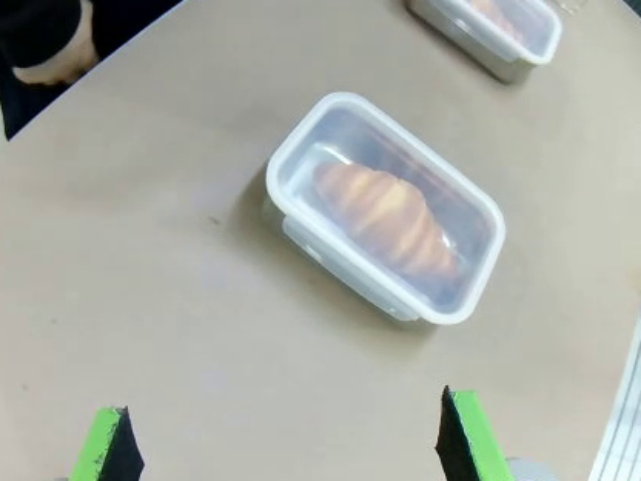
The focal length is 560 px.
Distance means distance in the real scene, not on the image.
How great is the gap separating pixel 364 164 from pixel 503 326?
0.644 feet

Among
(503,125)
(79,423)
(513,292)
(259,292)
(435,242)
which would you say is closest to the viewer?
(79,423)

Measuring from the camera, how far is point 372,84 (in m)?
0.550

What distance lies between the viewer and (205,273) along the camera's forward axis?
1.361ft

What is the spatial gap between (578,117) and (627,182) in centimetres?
10.7

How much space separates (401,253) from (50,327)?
274 mm

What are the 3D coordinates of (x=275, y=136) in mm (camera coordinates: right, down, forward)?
(-39, -91, 483)

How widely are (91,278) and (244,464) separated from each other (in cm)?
17.4

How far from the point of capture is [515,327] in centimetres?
50.2

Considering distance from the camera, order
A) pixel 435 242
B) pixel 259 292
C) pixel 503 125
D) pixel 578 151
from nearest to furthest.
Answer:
1. pixel 259 292
2. pixel 435 242
3. pixel 503 125
4. pixel 578 151

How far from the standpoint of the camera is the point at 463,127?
22.63 inches

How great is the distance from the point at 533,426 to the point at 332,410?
202mm

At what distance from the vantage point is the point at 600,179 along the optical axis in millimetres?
638

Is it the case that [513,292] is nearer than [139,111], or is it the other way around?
[139,111]

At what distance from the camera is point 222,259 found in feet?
1.391

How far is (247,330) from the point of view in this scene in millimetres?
410

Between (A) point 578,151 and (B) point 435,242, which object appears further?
(A) point 578,151

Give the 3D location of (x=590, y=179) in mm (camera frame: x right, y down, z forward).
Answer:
(332, -75, 630)

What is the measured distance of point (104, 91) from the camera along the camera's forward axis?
0.441 m

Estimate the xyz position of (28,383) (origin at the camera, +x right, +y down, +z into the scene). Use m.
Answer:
(-0.199, 0.098, 0.338)

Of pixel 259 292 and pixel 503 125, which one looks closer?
pixel 259 292

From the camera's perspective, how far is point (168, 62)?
0.474 m

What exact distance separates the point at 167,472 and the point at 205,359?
8.6 cm
